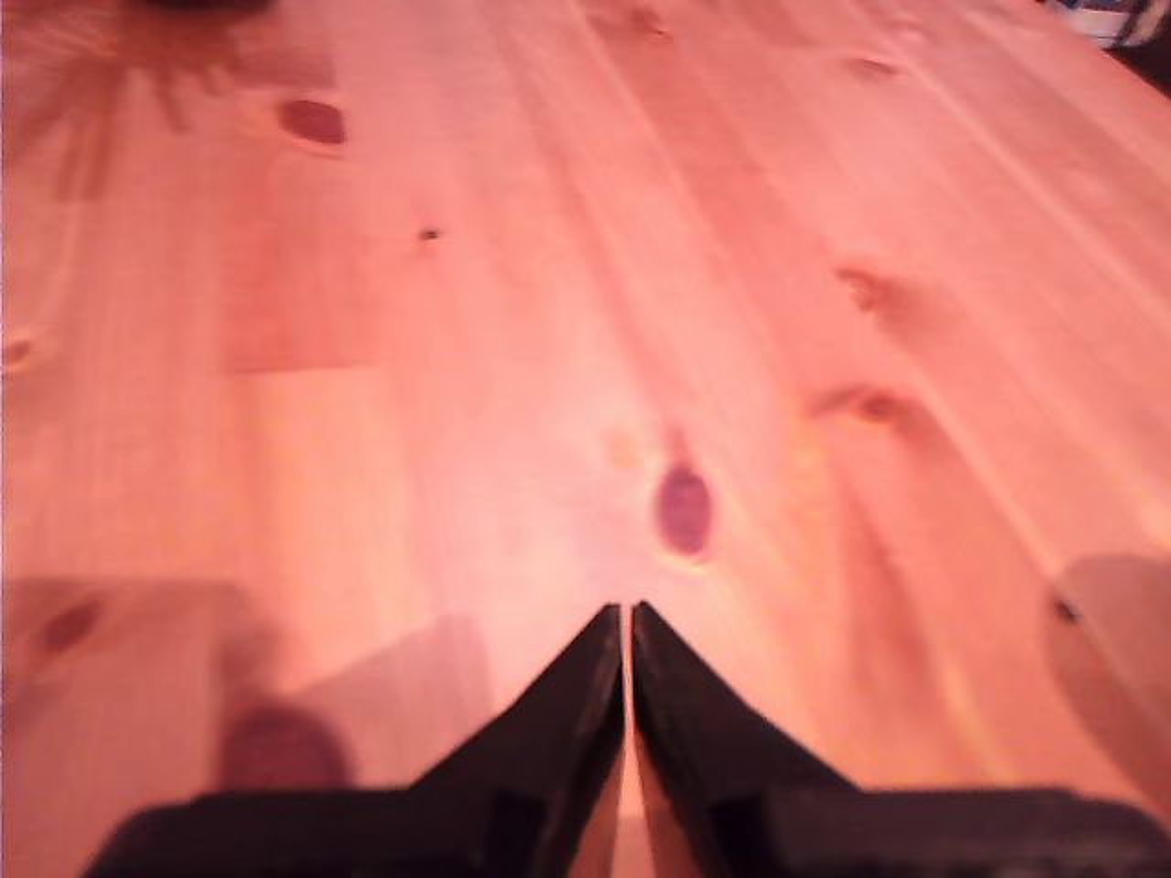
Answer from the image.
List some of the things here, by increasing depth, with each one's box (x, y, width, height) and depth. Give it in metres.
1. dark round object: [220, 704, 131, 86], 0.187 m
2. dark round object: [40, 600, 61, 53], 0.198 m
3. dark round object: [655, 465, 57, 91], 0.253 m
4. dark round object: [278, 99, 68, 46], 0.364 m

